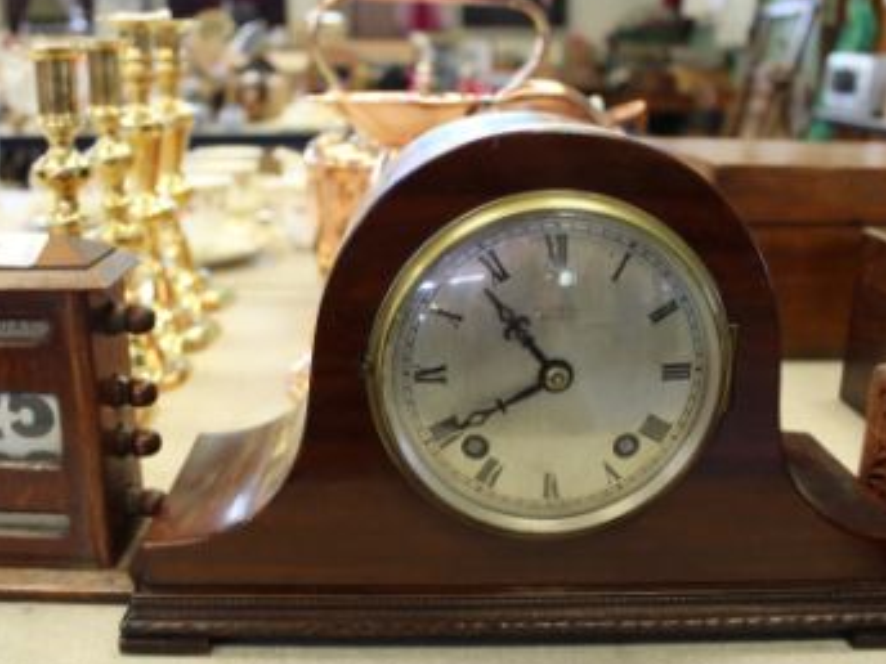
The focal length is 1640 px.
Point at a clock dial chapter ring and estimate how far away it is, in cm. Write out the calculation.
Location: (549, 361)
Opposite edges: (377, 425), (719, 299)
Apparent size = sqrt((719 - 377)**2 + (425 - 299)**2) = 364 px
Actual size ~ 17.2 cm
Depth = focal length * actual size / apparent size = 1640 * 17.2 / 364 = 77.5 cm
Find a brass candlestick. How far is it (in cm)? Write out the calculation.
Location: (127, 227)
Opposite edges: (94, 42), (166, 387)
Apparent size = sqrt((166 - 94)**2 + (387 - 42)**2) = 352 px
Actual size ~ 23.3 cm
Depth = focal length * actual size / apparent size = 1640 * 23.3 / 352 = 108.6 cm
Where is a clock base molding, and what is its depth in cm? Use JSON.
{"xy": [539, 613], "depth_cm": 79.6}
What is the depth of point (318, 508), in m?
0.787
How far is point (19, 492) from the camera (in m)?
0.821
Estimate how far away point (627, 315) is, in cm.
76.9
